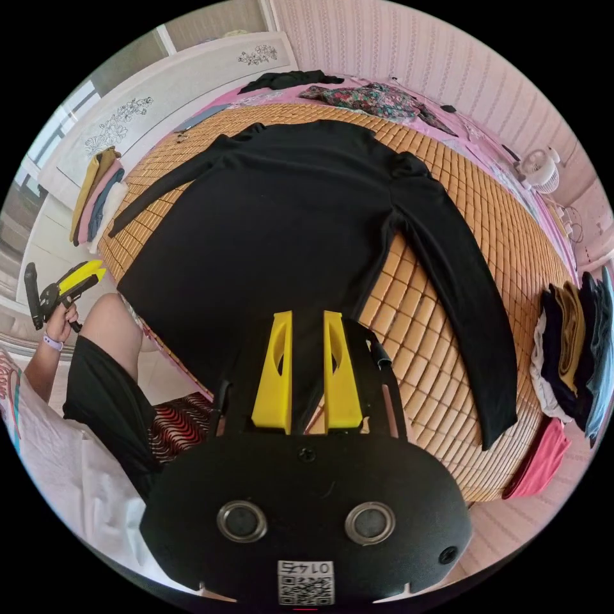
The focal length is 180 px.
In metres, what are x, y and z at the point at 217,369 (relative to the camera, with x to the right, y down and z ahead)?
(-0.114, 0.069, 0.202)

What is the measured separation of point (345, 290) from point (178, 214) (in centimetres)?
33.3

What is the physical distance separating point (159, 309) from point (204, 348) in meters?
0.11

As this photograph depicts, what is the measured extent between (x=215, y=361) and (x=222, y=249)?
0.15 meters

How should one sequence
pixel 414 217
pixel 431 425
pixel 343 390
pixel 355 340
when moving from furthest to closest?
pixel 414 217
pixel 431 425
pixel 355 340
pixel 343 390

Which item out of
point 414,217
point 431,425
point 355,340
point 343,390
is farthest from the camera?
point 414,217

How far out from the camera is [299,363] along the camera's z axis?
0.20m

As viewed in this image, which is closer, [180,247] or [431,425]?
[431,425]

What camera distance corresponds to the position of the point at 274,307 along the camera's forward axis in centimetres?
21.1

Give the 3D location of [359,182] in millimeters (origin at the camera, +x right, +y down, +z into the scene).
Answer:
(82, -211, 238)

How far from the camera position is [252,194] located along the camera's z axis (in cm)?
24.8

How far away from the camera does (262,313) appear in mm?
211

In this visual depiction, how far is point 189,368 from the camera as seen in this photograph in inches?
8.12

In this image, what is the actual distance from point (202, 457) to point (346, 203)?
0.30m

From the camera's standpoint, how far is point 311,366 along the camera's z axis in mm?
196

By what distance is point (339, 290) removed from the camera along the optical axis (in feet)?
0.69

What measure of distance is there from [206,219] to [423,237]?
33.6 cm

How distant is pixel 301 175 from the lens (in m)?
0.25

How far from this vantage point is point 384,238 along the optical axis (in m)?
0.21

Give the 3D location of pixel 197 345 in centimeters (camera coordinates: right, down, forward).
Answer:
(-14.6, 4.2, 20.9)

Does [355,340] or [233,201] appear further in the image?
[233,201]

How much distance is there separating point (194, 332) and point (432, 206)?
408 millimetres
